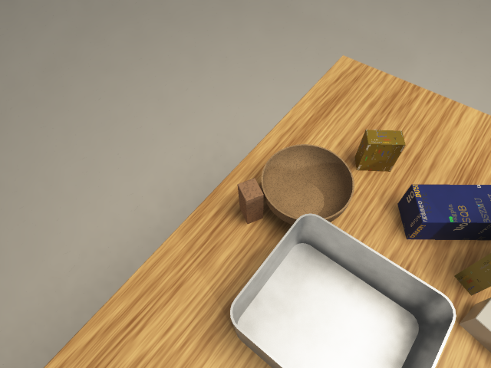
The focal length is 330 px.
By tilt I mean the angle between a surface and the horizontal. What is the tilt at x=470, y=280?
90 degrees
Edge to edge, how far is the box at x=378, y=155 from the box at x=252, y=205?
181 mm
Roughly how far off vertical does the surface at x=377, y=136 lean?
90 degrees
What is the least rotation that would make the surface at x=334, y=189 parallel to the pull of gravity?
44 degrees
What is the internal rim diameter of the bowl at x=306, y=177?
128 mm
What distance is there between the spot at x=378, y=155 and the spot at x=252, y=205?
219 mm
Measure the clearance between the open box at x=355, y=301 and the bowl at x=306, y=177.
4 mm
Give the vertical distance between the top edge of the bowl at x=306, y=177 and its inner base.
57 mm
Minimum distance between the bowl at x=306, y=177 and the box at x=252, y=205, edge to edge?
4 mm
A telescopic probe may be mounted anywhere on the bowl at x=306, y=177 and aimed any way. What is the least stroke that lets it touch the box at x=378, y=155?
44 mm
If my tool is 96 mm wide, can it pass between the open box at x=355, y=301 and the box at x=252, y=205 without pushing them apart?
No
